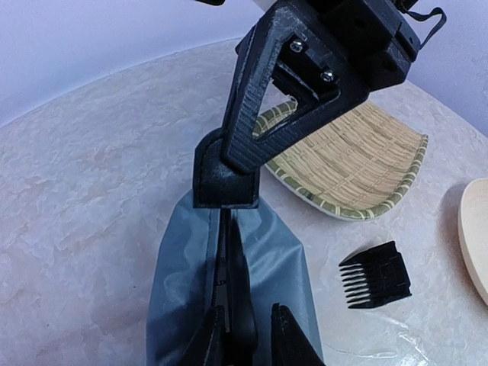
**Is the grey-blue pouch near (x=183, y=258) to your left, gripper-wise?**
yes

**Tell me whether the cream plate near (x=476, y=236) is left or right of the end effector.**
right

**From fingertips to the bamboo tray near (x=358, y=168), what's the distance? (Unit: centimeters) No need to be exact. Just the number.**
23

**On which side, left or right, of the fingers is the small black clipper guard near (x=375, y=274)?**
right

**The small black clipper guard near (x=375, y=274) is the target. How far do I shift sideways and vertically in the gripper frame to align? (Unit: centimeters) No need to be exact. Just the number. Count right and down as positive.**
[11, 7]

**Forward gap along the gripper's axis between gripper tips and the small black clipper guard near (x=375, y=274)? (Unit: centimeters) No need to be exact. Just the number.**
8

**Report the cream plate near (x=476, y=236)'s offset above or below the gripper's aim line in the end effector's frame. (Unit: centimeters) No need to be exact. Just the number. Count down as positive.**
6

